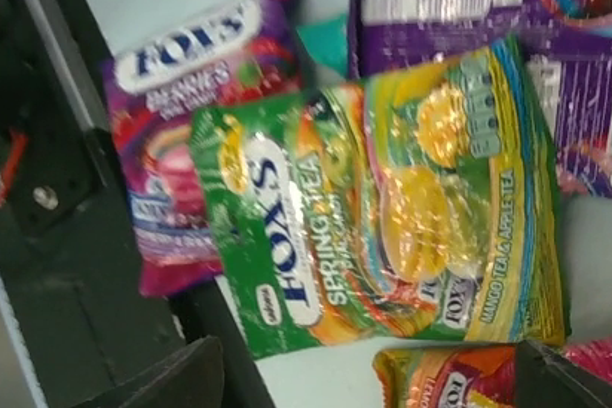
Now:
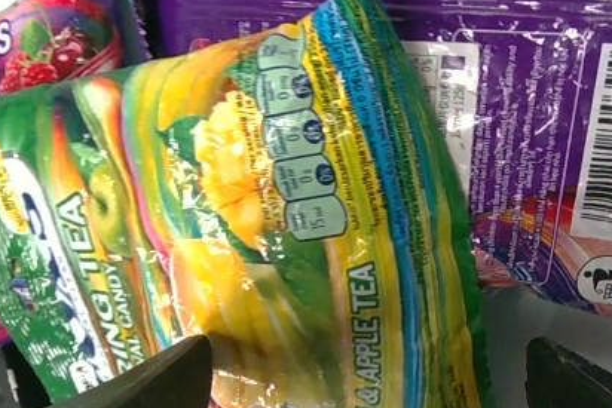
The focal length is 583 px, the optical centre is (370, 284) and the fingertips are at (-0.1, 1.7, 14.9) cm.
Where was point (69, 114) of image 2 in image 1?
[318, 107]
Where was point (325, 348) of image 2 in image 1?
[482, 221]
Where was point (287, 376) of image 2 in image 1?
[452, 245]
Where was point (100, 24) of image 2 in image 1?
[289, 63]
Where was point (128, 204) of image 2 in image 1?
[357, 154]
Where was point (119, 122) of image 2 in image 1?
[361, 107]
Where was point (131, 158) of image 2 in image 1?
[367, 126]
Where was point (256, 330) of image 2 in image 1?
[436, 218]
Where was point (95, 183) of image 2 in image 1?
[332, 145]
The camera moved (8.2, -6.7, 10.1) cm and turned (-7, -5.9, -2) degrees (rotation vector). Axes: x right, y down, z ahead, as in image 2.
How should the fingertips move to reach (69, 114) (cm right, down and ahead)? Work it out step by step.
Same point in image 1: (318, 107)
Lens distortion: small
With the camera's turn undone = (318, 107) rotated by (7, 5.9, 2) degrees = (385, 26)
Shift in x = 385 − 69 = 316 px
Pixels from centre = 385 − 370 = 15 px
Depth = (focal length × move right − pixels from centre × move ahead) / shift = (583 × 8.2 − 15 × 10.1) / 316 = (4780.6 − 151.5) / 316 = 4629.1 / 316 = 14.6 cm
Right of the camera = (x − centre x) × depth / focal length = (69 − 370) × 14.6 / 583 = -7.5 cm
Down from the camera = (y − centre y) × depth / focal length = (114 − 284) × 14.6 / 583 = -4.3 cm
From the fingertips = (right, down, depth) − fingertips = (-7.5, -4.3, 14.6) − (-0.1, 1.7, 14.9) = (-7.4, -6.0, -0.3) cm
Between the fingers? no
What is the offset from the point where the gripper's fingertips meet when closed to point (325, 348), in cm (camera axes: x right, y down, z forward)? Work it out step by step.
Same point in image 1: (482, 221)
Lens distortion: small
With the camera's turn undone = (482, 221) rotated by (7, 5.9, 2) degrees = (552, 150)
Shift in x = 552 − 325 = 227 px
Pixels from centre = 552 − 370 = 182 px
Depth = (focal length × move right − pixels from centre × move ahead) / shift = (583 × 8.2 − 182 × 10.1) / 227 = (4780.6 − 1838.2) / 227 = 2942.4 / 227 = 13.0 cm
Right of the camera = (x − centre x) × depth / focal length = (325 − 370) × 13.0 / 583 = -1.0 cm
Down from the camera = (y − centre y) × depth / focal length = (348 − 284) × 13.0 / 583 = 1.4 cm
From the fingertips = (right, down, depth) − fingertips = (-1.0, 1.4, 13.0) − (-0.1, 1.7, 14.9) = (-0.9, -0.3, -1.9) cm
Between the fingers? maybe
